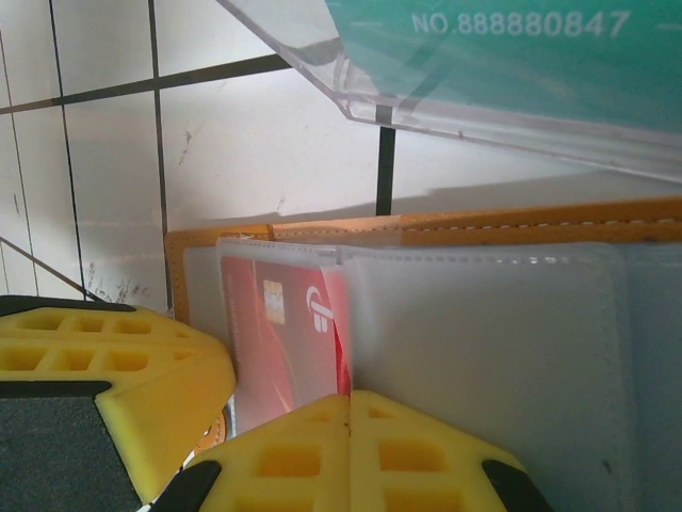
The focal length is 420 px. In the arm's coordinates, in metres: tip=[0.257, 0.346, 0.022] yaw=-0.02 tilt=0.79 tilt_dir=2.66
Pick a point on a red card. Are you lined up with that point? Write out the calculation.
Red card: at (290, 363)
Where the gripper would land if it went straight down: (376, 400)
Offset right in the image ≈ -0.022 m
Offset up in the image ≈ 0.007 m
Image right, in the arm's axes = (cos(yaw), sin(yaw)) = (cos(-0.02), sin(-0.02)) = (1.000, -0.020)
Image up, in the arm's axes = (-sin(yaw), cos(yaw)) = (0.020, 1.000)
Move = offset right × image right + offset up × image up = -0.022 × (1.000, -0.020) + 0.007 × (0.020, 1.000) = (-0.022, 0.007) m
Goal = tip + move = (0.257, 0.346) + (-0.022, 0.007) = (0.235, 0.353) m
Length of the move = √((-0.022)² + 0.007²) = 0.023 m
Lined up (within 0.02 m)? 0.023 ≥ 0.02, so no
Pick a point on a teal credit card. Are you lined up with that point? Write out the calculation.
Teal credit card: at (590, 61)
Where the gripper would land if it went straight down: (376, 400)
Offset right in the image ≈ 0.046 m
Offset up in the image ≈ 0.063 m
Image right, in the arm's axes = (cos(yaw), sin(yaw)) = (cos(-0.02), sin(-0.02)) = (1.000, -0.020)
Image up, in the arm's axes = (-sin(yaw), cos(yaw)) = (0.020, 1.000)
Move = offset right × image right + offset up × image up = 0.046 × (1.000, -0.020) + 0.063 × (0.020, 1.000) = (0.047, 0.062) m
Goal = tip + move = (0.257, 0.346) + (0.047, 0.062) = (0.304, 0.408) m
Length of the move = √(0.047² + 0.062²) = 0.078 m
Lined up (within 0.02 m)? 0.078 ≥ 0.02, so no
